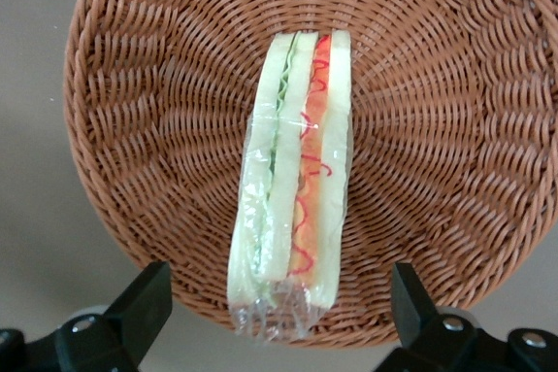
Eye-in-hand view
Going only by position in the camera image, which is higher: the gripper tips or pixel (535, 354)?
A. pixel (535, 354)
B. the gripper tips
B.

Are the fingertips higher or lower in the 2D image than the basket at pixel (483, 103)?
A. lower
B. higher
A.

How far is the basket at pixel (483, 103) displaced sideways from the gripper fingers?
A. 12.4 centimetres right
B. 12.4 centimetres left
A.

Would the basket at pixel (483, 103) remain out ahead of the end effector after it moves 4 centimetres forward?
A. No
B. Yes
B.

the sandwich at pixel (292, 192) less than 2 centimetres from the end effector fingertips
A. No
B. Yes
A.

